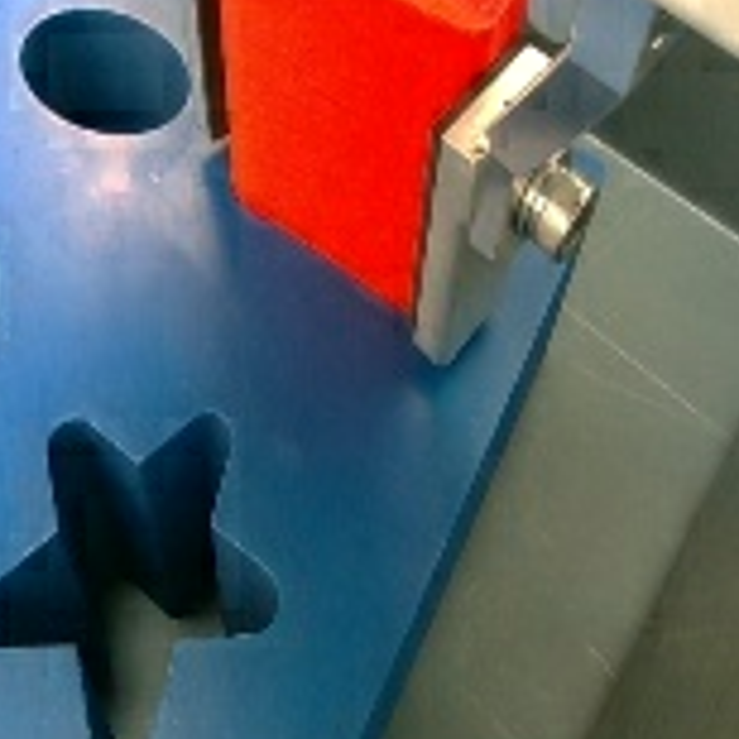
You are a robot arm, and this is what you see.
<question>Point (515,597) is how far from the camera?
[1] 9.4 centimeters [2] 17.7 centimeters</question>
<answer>[2] 17.7 centimeters</answer>
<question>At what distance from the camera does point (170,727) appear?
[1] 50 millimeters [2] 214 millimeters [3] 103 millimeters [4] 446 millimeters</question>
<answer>[3] 103 millimeters</answer>
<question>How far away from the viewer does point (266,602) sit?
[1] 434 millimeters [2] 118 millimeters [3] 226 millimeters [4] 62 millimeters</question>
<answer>[2] 118 millimeters</answer>
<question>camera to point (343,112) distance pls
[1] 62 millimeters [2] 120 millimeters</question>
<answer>[2] 120 millimeters</answer>
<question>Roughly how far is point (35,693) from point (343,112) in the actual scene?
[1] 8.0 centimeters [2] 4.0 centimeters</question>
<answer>[1] 8.0 centimeters</answer>
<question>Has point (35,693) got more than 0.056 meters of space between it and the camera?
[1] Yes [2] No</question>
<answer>[1] Yes</answer>
